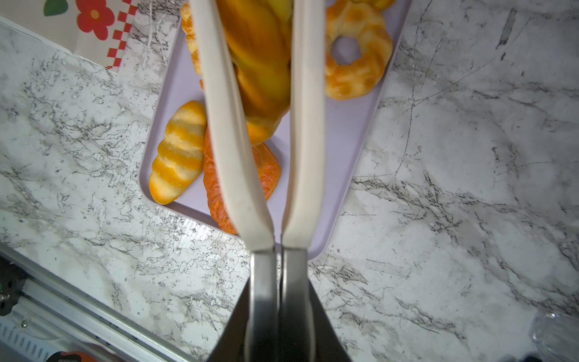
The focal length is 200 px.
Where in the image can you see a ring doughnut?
[357, 52]

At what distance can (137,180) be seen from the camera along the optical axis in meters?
0.276

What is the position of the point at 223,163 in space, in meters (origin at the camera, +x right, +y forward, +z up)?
(-0.018, 0.062, 0.004)

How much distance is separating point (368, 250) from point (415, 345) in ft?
0.442

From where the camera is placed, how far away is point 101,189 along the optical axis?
0.298 m

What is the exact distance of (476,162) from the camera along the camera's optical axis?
254 millimetres

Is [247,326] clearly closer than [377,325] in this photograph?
Yes

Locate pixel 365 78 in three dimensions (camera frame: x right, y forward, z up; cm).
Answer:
(9.7, 23.5, 10.5)

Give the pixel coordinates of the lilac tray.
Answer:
[338,131]

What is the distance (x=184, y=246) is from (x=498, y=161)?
1.403ft

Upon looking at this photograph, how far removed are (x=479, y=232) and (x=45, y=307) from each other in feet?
2.080

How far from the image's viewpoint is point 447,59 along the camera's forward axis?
0.251 m

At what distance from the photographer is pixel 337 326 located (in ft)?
0.224

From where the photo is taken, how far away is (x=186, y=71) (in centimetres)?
27.5

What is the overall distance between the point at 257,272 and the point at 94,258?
37.3cm

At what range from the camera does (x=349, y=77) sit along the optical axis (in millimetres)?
237

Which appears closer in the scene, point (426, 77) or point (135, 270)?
point (426, 77)

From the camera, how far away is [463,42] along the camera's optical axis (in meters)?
0.249

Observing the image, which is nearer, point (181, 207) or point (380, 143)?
point (380, 143)
